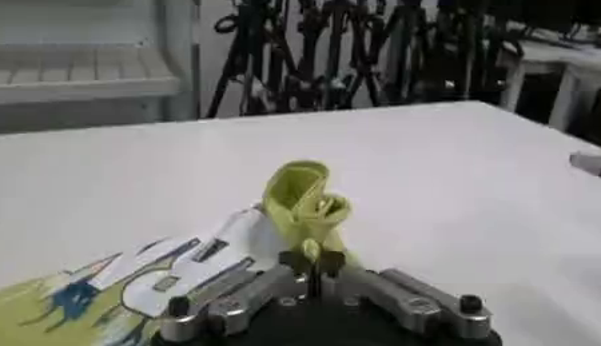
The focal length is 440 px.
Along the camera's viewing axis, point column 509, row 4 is one hundred forty-seven centimetres out.
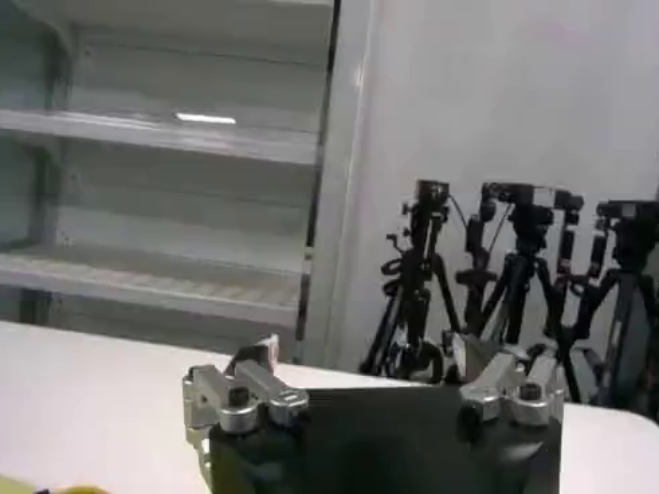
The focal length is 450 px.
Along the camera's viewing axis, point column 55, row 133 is one hundred three centimetres out.
